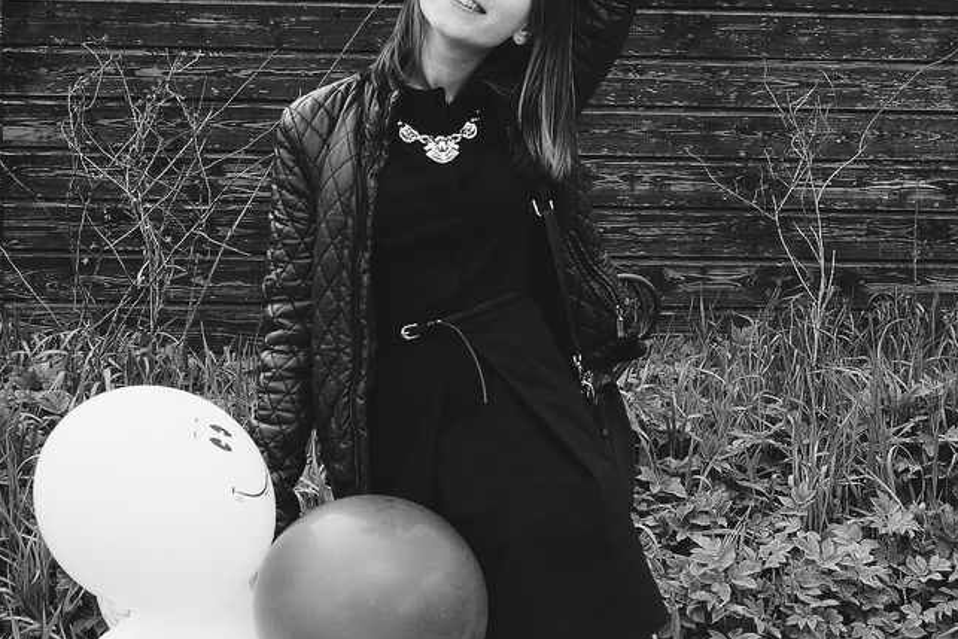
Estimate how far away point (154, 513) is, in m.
1.743
